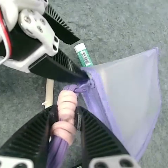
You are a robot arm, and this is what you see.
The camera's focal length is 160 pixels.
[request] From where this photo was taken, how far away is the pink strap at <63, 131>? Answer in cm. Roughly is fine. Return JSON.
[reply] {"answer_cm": 11}
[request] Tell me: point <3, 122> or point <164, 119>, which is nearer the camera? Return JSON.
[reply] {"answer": "point <3, 122>"}
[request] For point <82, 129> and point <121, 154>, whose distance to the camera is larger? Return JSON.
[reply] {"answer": "point <82, 129>"}
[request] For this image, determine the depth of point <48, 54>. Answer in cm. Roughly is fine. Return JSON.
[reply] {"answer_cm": 12}
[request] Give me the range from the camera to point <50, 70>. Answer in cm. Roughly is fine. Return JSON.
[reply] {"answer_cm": 13}
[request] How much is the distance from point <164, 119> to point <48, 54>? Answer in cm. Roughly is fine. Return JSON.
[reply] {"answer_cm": 31}
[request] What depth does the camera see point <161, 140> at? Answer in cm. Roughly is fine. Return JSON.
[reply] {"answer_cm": 32}
